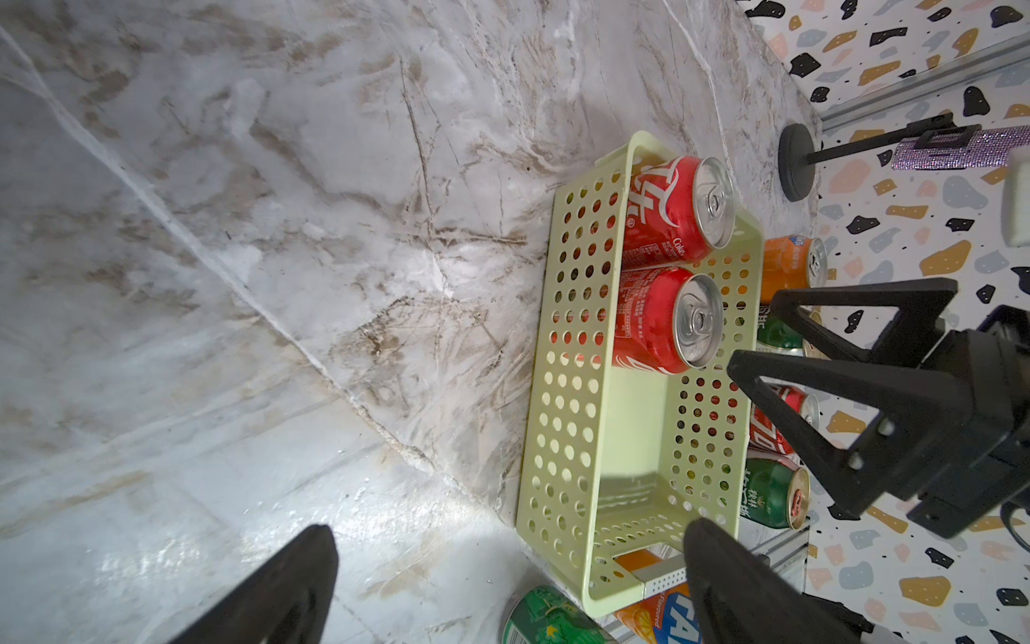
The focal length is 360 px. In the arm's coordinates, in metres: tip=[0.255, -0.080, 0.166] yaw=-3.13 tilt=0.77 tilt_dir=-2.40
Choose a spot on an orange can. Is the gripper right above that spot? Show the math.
Orange can: pixel (795, 256)
Where the gripper would land: (360, 426)
Error right in the picture ≈ 0.361 m
Error up in the picture ≈ 0.122 m
Picture right, in the arm's axes = (cos(yaw), sin(yaw)) = (cos(-3.13), sin(-3.13)) = (-1.000, -0.012)
Picture up, in the arm's axes = (-sin(yaw), cos(yaw)) = (0.012, -1.000)
Move = error right * picture right + error up * picture up = 0.361 * (-1.000, -0.012) + 0.122 * (0.012, -1.000) = (-0.360, -0.126) m
Goal = tip + move = (0.255, -0.080) + (-0.360, -0.126) = (-0.105, -0.206) m
Distance to move = sqrt((-0.360)^2 + (-0.126)^2) = 0.381 m
Lined up (within 0.02 m)? 0.381 >= 0.02, so no
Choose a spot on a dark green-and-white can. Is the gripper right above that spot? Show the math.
Dark green-and-white can: pixel (545, 620)
Where the gripper would land: (360, 426)
Error right in the picture ≈ 0.126 m
Error up in the picture ≈ -0.148 m
Picture right, in the arm's axes = (cos(yaw), sin(yaw)) = (cos(-3.13), sin(-3.13)) = (-1.000, -0.012)
Picture up, in the arm's axes = (-sin(yaw), cos(yaw)) = (0.012, -1.000)
Move = error right * picture right + error up * picture up = 0.126 * (-1.000, -0.012) + (-0.148) * (0.012, -1.000) = (-0.128, 0.146) m
Goal = tip + move = (0.255, -0.080) + (-0.128, 0.146) = (0.127, 0.066) m
Distance to move = sqrt((-0.128)^2 + 0.146^2) = 0.194 m
Lined up (within 0.02 m)? 0.194 >= 0.02, so no
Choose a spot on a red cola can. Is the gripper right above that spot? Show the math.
Red cola can: pixel (670, 300)
Where the gripper would land: (360, 426)
Error right in the picture ≈ 0.146 m
Error up in the picture ≈ 0.070 m
Picture right, in the arm's axes = (cos(yaw), sin(yaw)) = (cos(-3.13), sin(-3.13)) = (-1.000, -0.012)
Picture up, in the arm's axes = (-sin(yaw), cos(yaw)) = (0.012, -1.000)
Move = error right * picture right + error up * picture up = 0.146 * (-1.000, -0.012) + 0.070 * (0.012, -1.000) = (-0.145, -0.072) m
Goal = tip + move = (0.255, -0.080) + (-0.145, -0.072) = (0.110, -0.152) m
Distance to move = sqrt((-0.145)^2 + (-0.072)^2) = 0.162 m
Lined up (within 0.02 m)? 0.162 >= 0.02, so no
